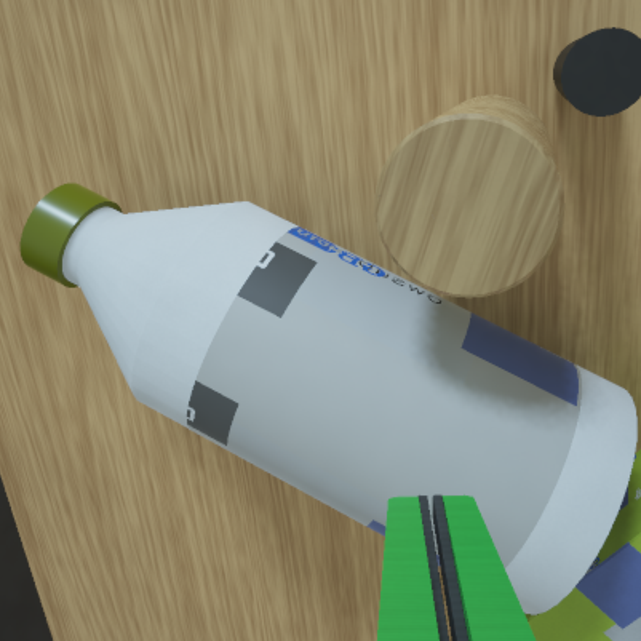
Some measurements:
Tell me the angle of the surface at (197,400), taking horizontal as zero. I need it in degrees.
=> 10 deg
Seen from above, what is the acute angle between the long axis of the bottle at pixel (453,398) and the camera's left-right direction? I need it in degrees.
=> 22 deg
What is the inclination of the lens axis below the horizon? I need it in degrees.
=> 60 deg
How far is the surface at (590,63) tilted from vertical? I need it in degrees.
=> 90 deg
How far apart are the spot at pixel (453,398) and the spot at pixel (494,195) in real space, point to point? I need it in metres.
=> 0.054 metres
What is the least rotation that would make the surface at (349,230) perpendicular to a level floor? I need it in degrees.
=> 90 deg
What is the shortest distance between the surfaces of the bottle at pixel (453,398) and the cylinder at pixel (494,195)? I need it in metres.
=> 0.017 metres
